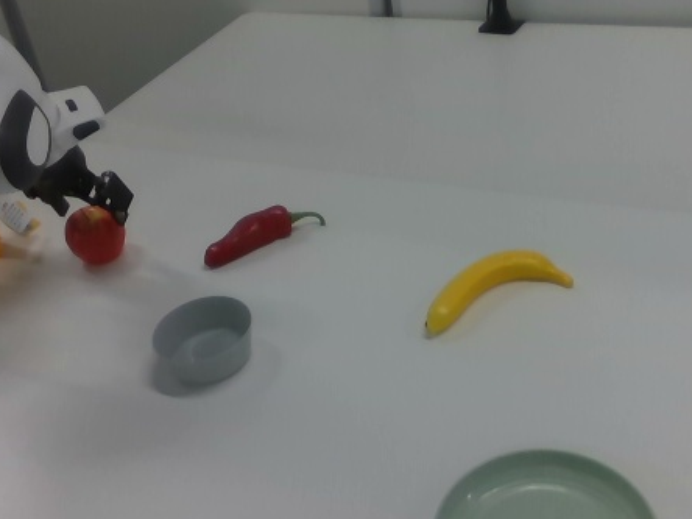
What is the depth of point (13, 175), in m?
1.023
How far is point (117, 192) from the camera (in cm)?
124.4
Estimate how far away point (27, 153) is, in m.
1.028
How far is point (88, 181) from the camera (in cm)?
123.4
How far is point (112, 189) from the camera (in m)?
1.235
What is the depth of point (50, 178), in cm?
118.8
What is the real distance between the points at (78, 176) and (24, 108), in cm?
18.4
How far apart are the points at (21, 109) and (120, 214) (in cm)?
27.7
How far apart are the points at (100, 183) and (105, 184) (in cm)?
0.8
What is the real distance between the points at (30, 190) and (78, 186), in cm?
9.3
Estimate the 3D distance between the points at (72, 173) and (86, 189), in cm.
4.2
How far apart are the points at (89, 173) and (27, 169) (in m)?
0.202
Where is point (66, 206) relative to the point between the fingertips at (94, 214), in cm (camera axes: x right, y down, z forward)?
-4.2, -1.1, 0.8
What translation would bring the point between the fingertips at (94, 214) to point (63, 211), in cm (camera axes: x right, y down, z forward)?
-4.4, -0.4, 0.2
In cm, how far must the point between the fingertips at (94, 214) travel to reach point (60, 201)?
4.9
